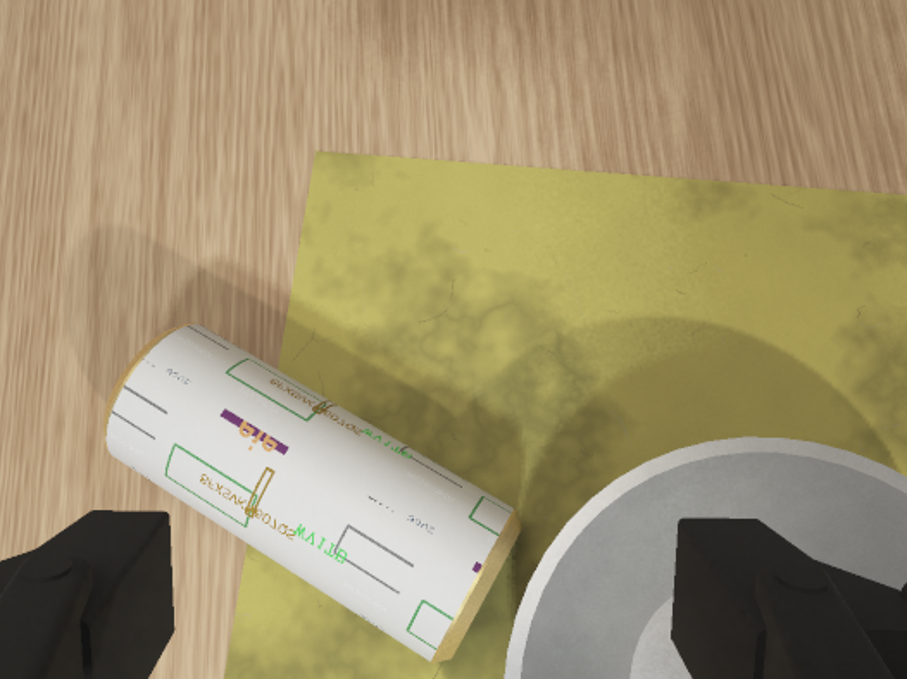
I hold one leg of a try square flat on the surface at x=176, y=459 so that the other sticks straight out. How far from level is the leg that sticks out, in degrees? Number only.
58
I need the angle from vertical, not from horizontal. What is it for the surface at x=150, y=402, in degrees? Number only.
83
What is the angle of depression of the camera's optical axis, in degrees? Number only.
76
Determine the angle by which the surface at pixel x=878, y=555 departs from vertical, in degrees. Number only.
45
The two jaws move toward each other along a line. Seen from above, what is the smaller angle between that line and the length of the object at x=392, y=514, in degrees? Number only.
30
